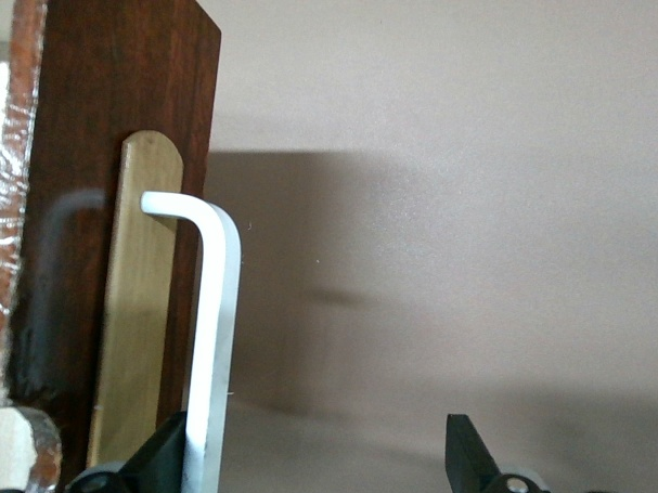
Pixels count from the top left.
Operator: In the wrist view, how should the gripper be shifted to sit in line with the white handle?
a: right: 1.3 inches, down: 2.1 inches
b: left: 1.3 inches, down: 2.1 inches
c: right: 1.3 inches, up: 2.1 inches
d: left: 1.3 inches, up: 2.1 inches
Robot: d
